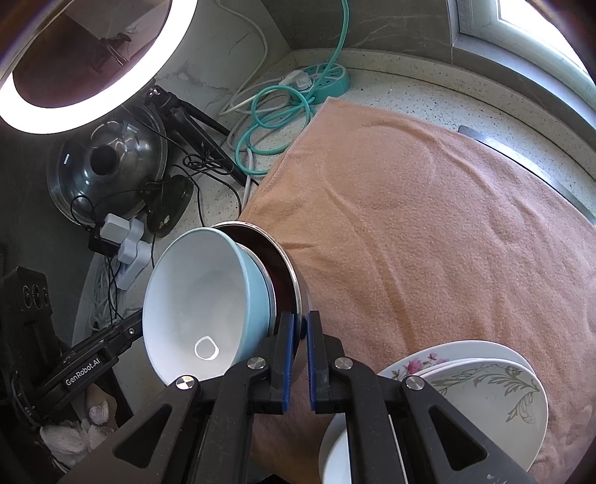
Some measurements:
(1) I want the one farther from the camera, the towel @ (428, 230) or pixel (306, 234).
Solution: pixel (306, 234)
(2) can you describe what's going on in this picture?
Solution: a black two-fingered gripper is over a counter by a window, right up against a stack of bowls with a light blue one that's white inside. some patterned plates sit on a brownish-pink cloth at the lower right. there's a lit ring light at the top left, with cables and a teal cord behind the bowls.
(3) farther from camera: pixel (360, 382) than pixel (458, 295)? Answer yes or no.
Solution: no
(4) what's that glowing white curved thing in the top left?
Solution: it looks like a ring light that's switched on.
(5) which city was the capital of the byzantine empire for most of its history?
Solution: it was constantinople, which is now istanbul.
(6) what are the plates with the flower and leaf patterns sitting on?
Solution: a brownish-pink cloth
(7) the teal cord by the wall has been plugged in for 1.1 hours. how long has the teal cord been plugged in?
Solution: it's been plugged in for 1.1 hours.
